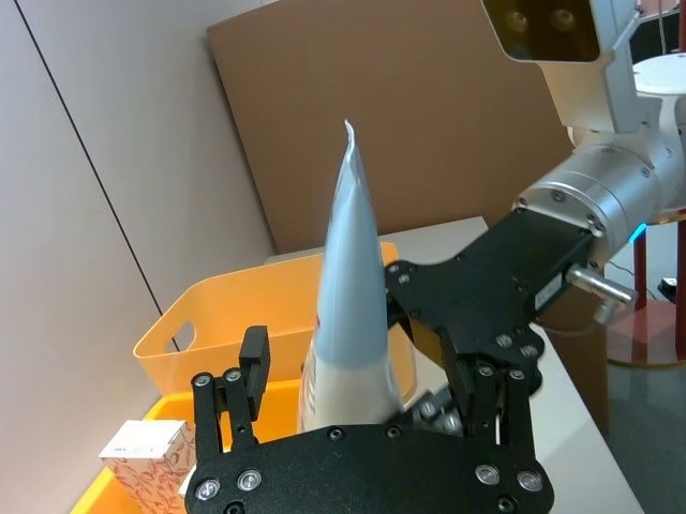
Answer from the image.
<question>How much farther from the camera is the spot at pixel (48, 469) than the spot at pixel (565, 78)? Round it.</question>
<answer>Around 22 centimetres.</answer>
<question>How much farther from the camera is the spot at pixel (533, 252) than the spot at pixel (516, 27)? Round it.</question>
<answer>Around 4 centimetres.</answer>
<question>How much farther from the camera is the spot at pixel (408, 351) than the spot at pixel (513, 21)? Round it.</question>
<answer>Around 27 centimetres.</answer>
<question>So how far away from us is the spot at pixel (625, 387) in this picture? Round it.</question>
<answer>Around 129 centimetres.</answer>
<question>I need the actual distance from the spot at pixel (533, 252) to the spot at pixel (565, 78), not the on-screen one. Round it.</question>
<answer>Around 8 centimetres.</answer>
